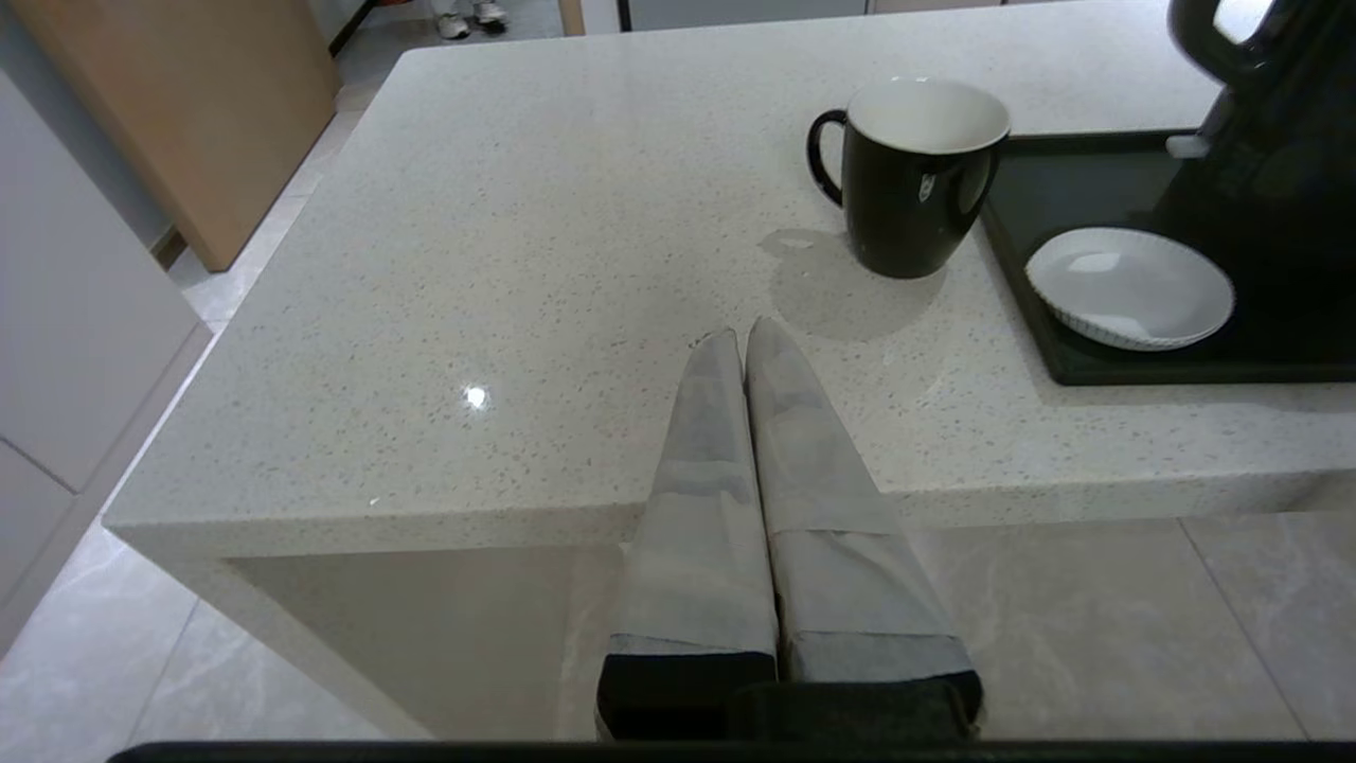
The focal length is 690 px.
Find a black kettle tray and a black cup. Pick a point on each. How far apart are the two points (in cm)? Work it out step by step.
Black kettle tray: at (1075, 181), depth ≈ 49.2 cm
Black cup: at (925, 125), depth ≈ 42.3 cm
Offset across the image ≈ 13.5 cm
Depth offset = 49.2 - 42.3 = 6.9 cm
Total distance = sqrt(offset across the image^2 + depth offset^2) = sqrt(13.5^2 + 6.9^2) = 15.2 cm
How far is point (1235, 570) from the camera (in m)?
1.091
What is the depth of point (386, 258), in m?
0.503
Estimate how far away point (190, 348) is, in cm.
168.1
